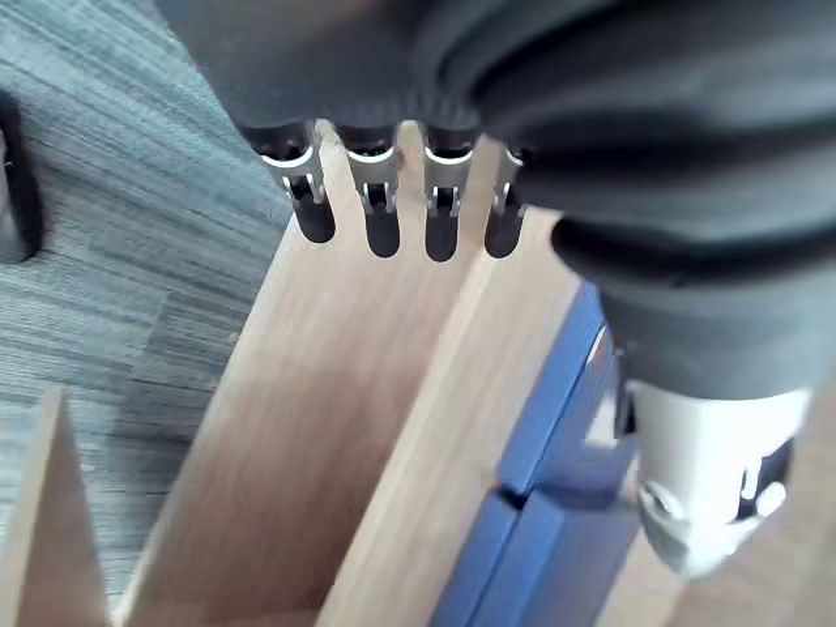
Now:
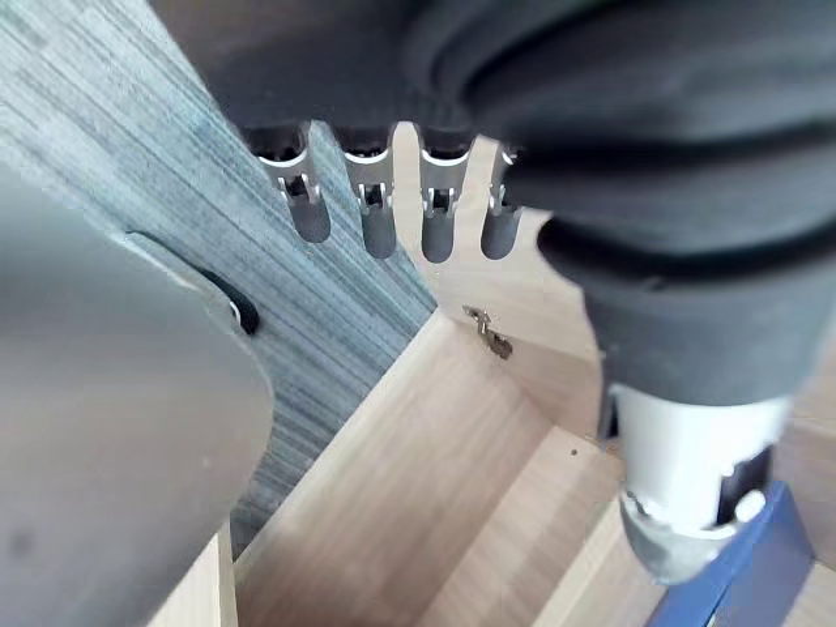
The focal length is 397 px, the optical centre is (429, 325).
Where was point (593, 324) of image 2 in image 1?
on the gripper
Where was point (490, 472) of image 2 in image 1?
[427, 308]
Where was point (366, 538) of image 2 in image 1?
[317, 392]
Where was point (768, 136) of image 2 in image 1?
on the gripper
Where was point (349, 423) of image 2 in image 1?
[264, 290]
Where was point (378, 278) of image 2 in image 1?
hidden
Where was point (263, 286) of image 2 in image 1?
[95, 148]
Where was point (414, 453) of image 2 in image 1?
[341, 303]
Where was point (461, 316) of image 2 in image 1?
hidden
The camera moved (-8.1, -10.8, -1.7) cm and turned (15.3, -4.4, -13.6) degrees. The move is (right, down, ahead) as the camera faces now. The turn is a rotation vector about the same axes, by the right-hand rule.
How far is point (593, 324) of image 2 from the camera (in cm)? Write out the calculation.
In image 1: it moves with the camera, so can't triangulate
Depth: about 6.2 cm
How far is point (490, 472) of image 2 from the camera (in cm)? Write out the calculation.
In image 1: (427, 308)
Lens distortion: small
Corrected for the turn = (427, 308) rotated by (-15.3, 4.4, 13.6) degrees = (449, 418)
Disparity in y = 418 - 472 = -54 px
Pixels from centre = 418 - 325 = 93 px
Depth = (focal length * move down - pixels from centre * move ahead) / disparity = (397 * (-10.8) - 93 * (-1.7)) / (-54) = (-4287.6 - (-158.1)) / (-54) = -4129.5 / (-54) = 76.5 cm
